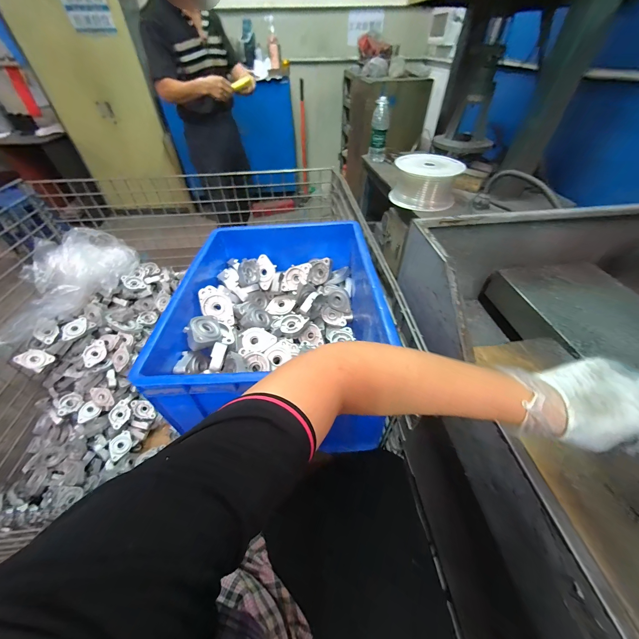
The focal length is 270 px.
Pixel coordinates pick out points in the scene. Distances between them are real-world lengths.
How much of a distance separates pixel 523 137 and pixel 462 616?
1.73m

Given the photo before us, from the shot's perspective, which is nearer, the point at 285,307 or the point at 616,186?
the point at 285,307

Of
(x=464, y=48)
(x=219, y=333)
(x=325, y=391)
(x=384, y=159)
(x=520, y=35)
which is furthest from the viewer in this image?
(x=384, y=159)

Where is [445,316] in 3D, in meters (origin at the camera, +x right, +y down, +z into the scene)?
(0.218, -0.005, 0.468)

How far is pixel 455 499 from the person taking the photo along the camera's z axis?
752 millimetres

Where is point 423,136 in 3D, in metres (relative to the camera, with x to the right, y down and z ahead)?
(0.697, -1.233, 1.823)

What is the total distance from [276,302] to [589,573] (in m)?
0.72

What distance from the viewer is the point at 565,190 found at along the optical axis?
154.1 centimetres

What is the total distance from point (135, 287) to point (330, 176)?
934 mm

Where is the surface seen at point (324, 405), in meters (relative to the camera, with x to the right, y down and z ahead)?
(0.004, 0.076, 0.239)

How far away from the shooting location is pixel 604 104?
1333 millimetres

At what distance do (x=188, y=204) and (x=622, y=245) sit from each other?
1429 mm

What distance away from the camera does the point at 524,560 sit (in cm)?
34.3

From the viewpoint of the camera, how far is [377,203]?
1936 mm

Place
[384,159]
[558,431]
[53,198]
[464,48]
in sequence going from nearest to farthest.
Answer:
[558,431]
[53,198]
[464,48]
[384,159]

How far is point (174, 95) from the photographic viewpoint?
4.206ft

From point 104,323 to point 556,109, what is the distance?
1974 millimetres

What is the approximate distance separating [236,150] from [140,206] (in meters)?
0.85

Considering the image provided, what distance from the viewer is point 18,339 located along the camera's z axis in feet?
2.91

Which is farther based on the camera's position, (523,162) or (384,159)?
(384,159)

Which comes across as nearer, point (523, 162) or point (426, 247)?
point (426, 247)

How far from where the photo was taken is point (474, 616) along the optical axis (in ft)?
2.22

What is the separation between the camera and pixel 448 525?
78.4 centimetres
